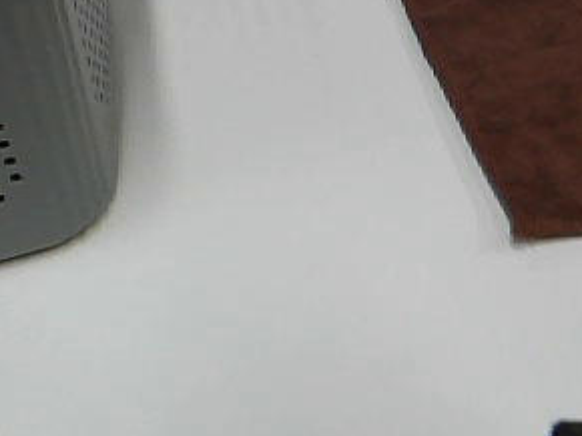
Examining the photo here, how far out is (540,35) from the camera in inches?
22.06

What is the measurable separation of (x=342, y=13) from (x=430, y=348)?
0.783 feet

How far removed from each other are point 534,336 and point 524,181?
0.300ft

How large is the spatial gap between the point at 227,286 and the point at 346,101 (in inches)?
5.38

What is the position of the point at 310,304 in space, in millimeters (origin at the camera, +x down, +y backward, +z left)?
(39, -445, -9)

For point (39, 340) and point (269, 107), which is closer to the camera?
point (39, 340)

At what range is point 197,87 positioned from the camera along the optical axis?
1.793 feet

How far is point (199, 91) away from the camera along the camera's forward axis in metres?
0.545

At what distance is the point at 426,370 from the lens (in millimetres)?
419

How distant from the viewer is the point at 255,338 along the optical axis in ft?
1.423

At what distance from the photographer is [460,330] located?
433 millimetres

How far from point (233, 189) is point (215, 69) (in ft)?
0.309

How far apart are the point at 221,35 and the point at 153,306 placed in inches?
7.71

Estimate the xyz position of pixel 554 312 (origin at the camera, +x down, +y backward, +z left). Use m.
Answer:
(0.041, -0.437, -0.116)

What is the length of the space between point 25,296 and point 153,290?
6.0cm

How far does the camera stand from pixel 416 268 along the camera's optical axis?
0.457 m

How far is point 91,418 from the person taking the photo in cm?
41.0

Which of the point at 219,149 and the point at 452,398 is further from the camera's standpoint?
the point at 219,149

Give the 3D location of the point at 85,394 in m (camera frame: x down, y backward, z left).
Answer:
(0.075, -0.418, 0.087)

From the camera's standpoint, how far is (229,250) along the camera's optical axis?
468mm

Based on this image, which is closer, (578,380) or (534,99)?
(578,380)
